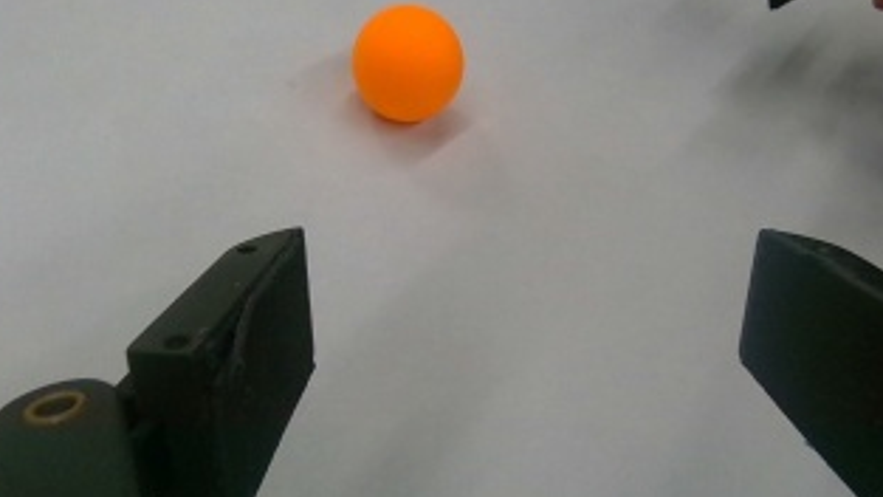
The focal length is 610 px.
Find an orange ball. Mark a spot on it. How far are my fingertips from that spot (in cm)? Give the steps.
Where the fingertips would meet: at (520, 271), depth ≈ 11.2 cm
Orange ball: at (410, 57), depth ≈ 20.8 cm
Forward = object depth - fingertip depth = 20.8 - 11.2 = 9.6 cm
Right of the fingertips ≈ -2.9 cm
Down from the fingertips ≈ -7.1 cm
Distance = √(forward² + right² + down²) = √(9.6² + (-2.9)² + (-7.1)²) = 12.3 cm
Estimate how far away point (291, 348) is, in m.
0.09
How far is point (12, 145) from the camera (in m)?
0.19
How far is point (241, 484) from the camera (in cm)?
7.3
